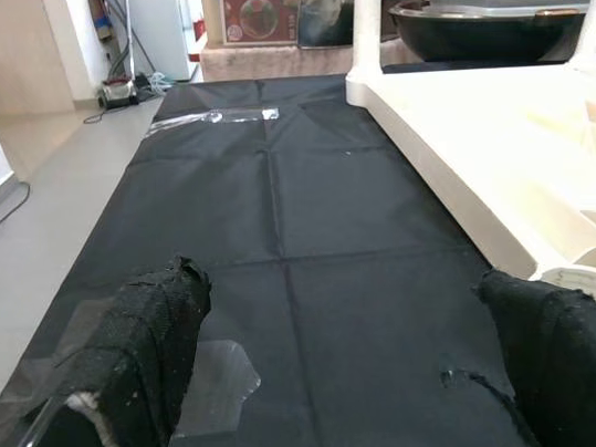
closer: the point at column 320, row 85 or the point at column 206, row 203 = point at column 206, row 203
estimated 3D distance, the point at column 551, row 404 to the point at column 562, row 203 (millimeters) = 241
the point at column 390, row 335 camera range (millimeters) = 240
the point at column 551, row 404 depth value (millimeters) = 76
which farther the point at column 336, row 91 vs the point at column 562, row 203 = point at column 336, row 91
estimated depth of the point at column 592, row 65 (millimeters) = 614
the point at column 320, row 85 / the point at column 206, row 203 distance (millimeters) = 422
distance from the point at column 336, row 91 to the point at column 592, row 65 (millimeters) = 364
